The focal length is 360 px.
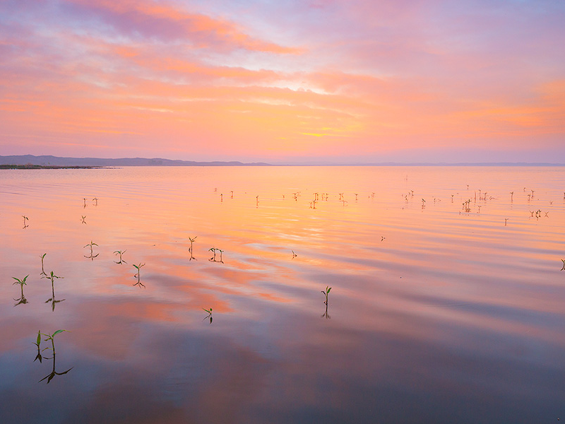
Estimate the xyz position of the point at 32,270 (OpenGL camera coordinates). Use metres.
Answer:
(-7.85, -1.83, -11.28)

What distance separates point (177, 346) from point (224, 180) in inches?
2731

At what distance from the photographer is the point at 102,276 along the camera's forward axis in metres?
10.8

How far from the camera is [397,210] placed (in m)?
27.1

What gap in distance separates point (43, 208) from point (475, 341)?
28.6 meters

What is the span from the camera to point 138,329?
7354 millimetres

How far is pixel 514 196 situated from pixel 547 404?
124 ft

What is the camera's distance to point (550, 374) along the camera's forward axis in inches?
235

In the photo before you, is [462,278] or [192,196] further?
[192,196]

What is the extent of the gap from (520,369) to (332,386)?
3.24 meters

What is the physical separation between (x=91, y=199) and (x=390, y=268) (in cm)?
2934

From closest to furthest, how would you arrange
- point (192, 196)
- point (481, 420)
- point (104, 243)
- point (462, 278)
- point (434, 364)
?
point (481, 420)
point (434, 364)
point (462, 278)
point (104, 243)
point (192, 196)

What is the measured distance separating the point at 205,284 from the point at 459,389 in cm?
680

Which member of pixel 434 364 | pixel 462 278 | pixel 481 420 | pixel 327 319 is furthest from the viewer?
pixel 462 278

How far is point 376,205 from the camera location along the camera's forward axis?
2994 cm

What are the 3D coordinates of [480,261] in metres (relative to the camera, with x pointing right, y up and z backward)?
(6.94, -1.75, -12.79)

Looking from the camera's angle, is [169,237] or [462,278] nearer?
[462,278]

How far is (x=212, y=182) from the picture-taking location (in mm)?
65580

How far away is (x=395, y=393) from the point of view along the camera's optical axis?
5.49m

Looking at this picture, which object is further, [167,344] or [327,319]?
[327,319]

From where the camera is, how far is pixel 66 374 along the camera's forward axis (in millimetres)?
5815

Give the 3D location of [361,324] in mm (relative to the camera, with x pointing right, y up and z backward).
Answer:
(1685, -2392, -7719)

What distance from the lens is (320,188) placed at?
5230 centimetres
